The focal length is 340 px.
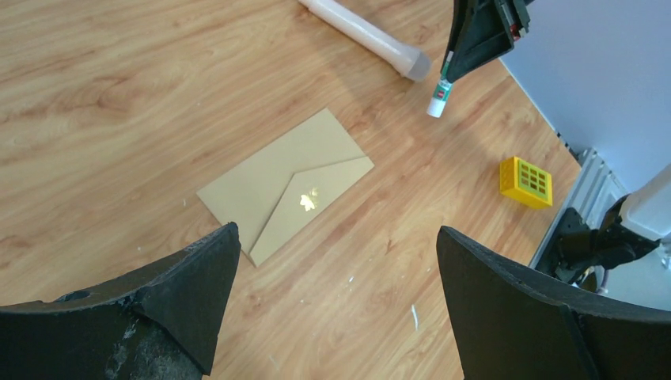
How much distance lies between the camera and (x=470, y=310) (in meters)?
0.11

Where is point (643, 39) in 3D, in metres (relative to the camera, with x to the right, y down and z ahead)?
(0.554, -0.282, 0.622)

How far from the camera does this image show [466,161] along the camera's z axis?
0.59 meters

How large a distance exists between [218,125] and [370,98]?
0.782ft

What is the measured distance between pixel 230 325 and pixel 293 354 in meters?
0.08

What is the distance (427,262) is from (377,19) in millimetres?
422

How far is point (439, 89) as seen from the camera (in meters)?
0.44

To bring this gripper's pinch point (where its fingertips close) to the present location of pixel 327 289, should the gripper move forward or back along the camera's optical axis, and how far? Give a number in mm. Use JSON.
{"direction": "forward", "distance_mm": 271}

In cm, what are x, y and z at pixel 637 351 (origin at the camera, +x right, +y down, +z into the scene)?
(4.5, 2.4, 5.1)

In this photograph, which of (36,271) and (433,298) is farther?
(433,298)

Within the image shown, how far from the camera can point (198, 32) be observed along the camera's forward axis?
444 millimetres

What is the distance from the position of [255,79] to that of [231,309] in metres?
0.29

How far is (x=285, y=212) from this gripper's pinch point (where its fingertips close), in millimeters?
280

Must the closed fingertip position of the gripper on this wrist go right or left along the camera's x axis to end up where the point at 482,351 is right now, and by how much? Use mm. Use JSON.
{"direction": "right", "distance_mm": 44}

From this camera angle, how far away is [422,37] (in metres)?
0.64

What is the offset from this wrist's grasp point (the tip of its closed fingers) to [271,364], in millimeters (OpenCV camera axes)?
(-75, 168, 220)

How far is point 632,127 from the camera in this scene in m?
0.71

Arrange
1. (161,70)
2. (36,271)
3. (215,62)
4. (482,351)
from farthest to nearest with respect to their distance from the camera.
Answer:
1. (215,62)
2. (161,70)
3. (36,271)
4. (482,351)

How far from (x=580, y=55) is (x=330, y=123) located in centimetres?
58.2

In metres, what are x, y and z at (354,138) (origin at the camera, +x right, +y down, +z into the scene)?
(0.018, -0.080, 0.502)

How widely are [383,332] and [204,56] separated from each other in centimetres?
42.2

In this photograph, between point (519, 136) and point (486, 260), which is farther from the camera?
point (519, 136)

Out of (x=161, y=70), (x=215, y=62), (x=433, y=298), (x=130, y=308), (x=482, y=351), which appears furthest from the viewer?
(x=433, y=298)

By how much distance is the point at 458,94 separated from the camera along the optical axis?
63.2 cm

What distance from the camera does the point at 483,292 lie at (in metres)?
0.10

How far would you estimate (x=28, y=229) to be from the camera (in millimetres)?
314

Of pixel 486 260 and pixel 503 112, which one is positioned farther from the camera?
pixel 503 112
